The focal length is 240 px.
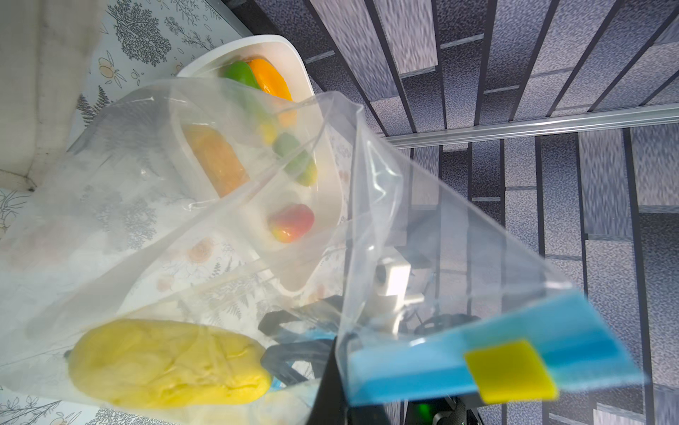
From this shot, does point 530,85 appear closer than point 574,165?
Yes

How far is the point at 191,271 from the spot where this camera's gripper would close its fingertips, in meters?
0.281

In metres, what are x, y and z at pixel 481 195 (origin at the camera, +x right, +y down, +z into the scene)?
(0.411, -0.043, 0.708)

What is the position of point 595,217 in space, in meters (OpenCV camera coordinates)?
(0.631, 0.016, 0.595)

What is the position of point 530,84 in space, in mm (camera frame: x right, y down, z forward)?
(422, -266, 536)

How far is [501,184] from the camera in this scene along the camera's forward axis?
0.690 metres

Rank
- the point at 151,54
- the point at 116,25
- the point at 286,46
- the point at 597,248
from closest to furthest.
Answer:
the point at 116,25 → the point at 151,54 → the point at 286,46 → the point at 597,248

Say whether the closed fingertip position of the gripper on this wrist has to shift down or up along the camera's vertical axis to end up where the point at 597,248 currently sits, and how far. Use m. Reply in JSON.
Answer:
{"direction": "down", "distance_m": 0.036}

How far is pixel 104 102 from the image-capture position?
24.7 centimetres

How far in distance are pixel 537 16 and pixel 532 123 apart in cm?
35.6

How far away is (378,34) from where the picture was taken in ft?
1.436

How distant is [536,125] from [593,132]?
0.127 meters

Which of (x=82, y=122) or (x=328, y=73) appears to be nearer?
(x=82, y=122)

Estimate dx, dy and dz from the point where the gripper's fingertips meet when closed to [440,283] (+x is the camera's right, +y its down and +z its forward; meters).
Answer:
(0.045, -0.019, 0.017)

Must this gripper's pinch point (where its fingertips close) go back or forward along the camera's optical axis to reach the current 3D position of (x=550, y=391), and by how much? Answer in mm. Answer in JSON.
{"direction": "back", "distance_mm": 25}

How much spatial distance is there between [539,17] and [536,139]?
0.378 meters

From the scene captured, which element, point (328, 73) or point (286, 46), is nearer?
point (286, 46)

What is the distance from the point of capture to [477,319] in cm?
7.1

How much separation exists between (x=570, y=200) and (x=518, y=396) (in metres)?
0.776

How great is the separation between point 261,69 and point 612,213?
2.770 ft

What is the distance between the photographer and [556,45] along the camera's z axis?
17.07 inches

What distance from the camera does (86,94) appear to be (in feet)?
0.773

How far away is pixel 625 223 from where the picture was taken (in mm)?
572

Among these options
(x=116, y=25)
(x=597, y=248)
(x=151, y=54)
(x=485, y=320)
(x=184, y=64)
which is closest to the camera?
(x=485, y=320)

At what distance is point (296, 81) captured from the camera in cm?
42.8

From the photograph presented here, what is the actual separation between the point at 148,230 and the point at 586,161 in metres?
0.938

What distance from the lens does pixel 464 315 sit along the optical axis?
2.97 inches
